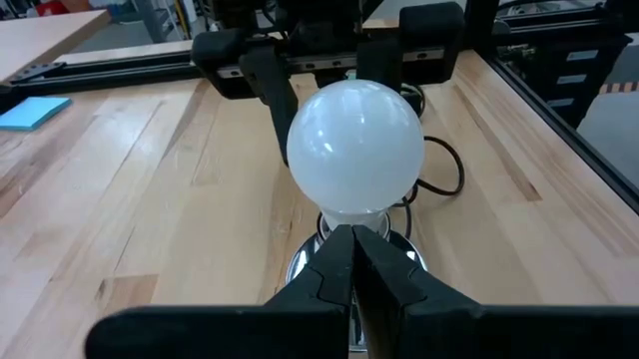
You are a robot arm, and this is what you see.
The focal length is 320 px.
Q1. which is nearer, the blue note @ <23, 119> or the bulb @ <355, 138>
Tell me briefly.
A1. Of the blue note @ <23, 119> and the bulb @ <355, 138>, the camera is closer to the bulb.

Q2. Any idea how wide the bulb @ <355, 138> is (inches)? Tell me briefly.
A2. The bulb @ <355, 138> measures 2.2 inches across.

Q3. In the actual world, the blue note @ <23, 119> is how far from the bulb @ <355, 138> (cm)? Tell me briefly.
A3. Going straight from the blue note @ <23, 119> to the bulb @ <355, 138> covers 54.4 centimetres.

